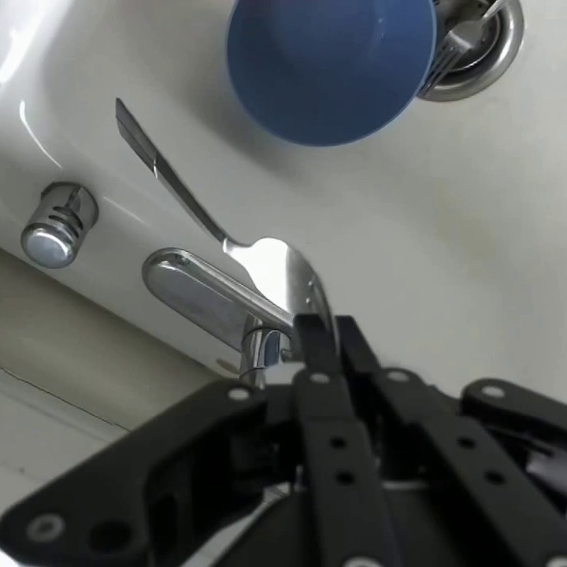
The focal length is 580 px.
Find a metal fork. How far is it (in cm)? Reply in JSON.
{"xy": [464, 36], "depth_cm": 52.0}
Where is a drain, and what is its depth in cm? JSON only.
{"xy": [478, 69], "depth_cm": 53.5}
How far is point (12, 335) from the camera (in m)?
0.48
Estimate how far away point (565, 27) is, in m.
0.50
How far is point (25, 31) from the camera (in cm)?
36.5
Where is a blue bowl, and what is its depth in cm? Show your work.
Position in the image: (327, 56)
Edges: (229, 73), (426, 73)
Size in the image = 426 - 229 = 197 px
Physical size ≈ 16.5 cm
Depth = focal length × physical size / size in the image = 580 × 16.5 / 197 = 48.6 cm
